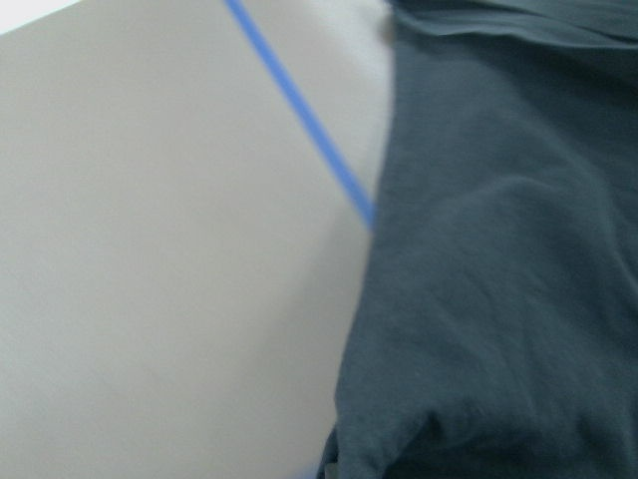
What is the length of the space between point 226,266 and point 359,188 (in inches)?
3.50

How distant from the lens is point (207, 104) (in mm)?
307

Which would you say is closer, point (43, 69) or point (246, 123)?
point (246, 123)

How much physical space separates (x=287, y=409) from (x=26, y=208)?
0.200 metres

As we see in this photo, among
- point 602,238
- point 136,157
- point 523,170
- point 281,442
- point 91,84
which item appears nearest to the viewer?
point 281,442

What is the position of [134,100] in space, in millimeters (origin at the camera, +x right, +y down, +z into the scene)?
(-125, -96, 312)

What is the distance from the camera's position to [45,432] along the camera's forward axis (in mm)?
224

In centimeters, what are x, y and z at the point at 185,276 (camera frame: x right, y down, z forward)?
(-7.3, 1.9, 25.5)

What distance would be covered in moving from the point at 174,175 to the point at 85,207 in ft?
0.184

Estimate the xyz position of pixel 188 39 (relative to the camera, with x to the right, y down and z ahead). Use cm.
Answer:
(-9.4, -14.6, 33.4)

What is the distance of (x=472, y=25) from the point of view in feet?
1.054

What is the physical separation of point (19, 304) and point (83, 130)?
120 mm

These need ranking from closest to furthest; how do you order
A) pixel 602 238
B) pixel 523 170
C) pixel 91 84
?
pixel 602 238 < pixel 523 170 < pixel 91 84

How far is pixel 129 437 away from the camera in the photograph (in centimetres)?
22.1

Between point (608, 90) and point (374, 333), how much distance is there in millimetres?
221

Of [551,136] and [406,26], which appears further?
[406,26]

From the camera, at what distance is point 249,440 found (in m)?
0.218

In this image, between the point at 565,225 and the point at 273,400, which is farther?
the point at 565,225

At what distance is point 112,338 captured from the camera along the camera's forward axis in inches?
9.52

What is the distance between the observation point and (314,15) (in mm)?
339

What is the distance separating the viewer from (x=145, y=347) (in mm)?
239

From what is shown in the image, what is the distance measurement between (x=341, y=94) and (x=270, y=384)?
0.616ft

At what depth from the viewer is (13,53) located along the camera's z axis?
0.338 meters
